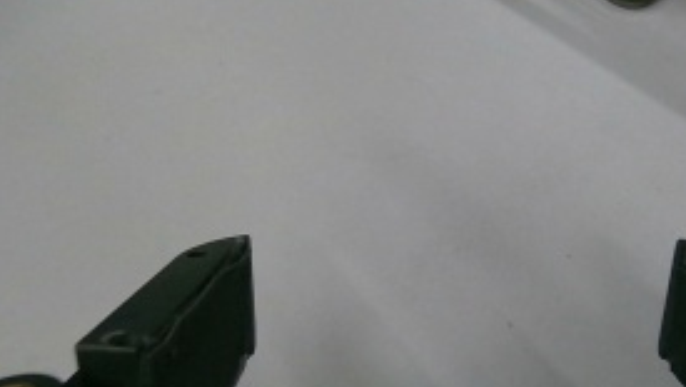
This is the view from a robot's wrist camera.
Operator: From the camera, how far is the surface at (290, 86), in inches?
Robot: 7.8 inches, roughly.
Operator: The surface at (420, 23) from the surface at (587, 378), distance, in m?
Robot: Estimated: 0.142 meters.
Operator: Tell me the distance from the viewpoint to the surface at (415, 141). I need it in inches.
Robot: Somewhere near 6.8 inches.
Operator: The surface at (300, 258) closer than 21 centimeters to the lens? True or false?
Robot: true
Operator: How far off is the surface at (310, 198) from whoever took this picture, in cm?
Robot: Approximately 16.4 centimeters.
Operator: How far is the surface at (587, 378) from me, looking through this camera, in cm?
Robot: 11.8 centimeters or so.
